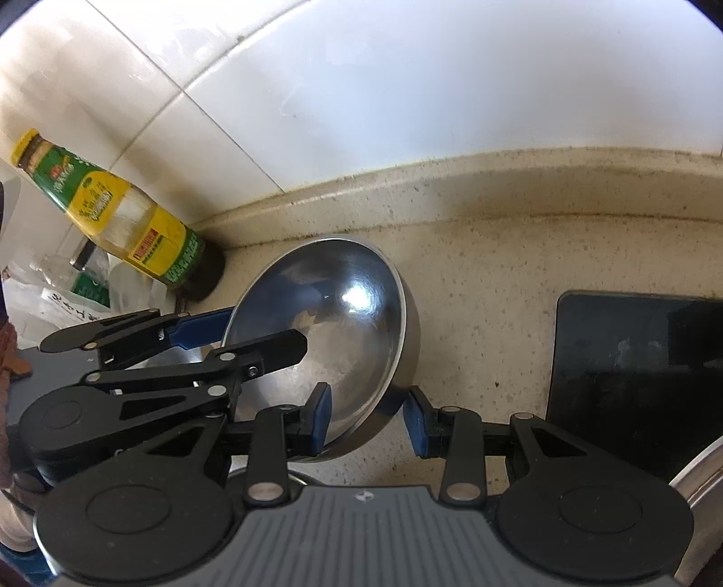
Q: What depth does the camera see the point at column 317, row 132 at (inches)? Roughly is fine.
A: Roughly 8 in.
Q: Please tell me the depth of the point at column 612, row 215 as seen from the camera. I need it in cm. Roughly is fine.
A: Roughly 16 cm.
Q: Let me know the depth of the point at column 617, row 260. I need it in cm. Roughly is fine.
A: Roughly 15 cm.
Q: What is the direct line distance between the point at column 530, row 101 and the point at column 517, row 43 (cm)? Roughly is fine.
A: Roughly 4 cm.
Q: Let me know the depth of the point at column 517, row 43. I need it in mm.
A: Roughly 106 mm.
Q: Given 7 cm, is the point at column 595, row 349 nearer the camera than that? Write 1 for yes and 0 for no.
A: 0
